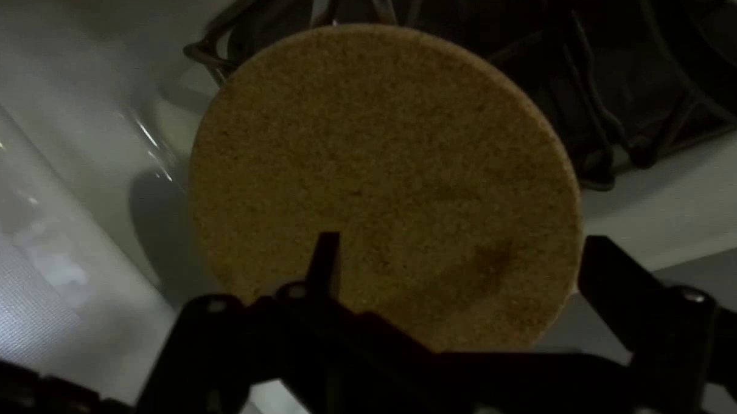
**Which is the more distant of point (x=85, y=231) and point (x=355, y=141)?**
point (x=85, y=231)

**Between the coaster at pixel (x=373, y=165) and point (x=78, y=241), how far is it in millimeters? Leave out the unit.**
178

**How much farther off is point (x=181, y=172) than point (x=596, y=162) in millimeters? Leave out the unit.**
77

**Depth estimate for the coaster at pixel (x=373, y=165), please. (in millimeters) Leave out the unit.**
190

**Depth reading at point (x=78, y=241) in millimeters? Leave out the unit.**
252

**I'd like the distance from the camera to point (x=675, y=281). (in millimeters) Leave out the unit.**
292

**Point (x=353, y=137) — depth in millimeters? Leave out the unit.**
186

